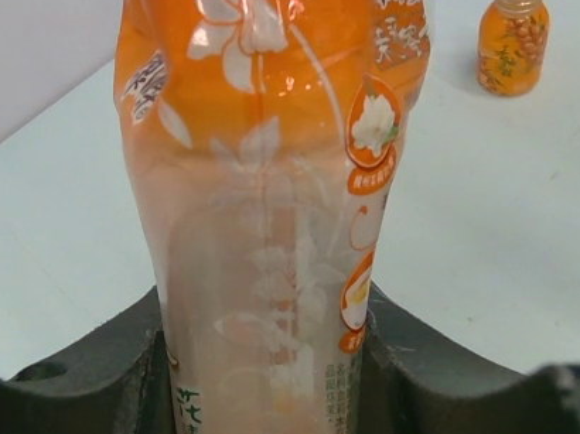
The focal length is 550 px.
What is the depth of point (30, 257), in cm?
58.3
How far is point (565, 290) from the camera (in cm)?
43.9
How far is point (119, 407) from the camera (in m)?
0.068
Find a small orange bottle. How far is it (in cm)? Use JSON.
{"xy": [515, 21], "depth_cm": 49.8}
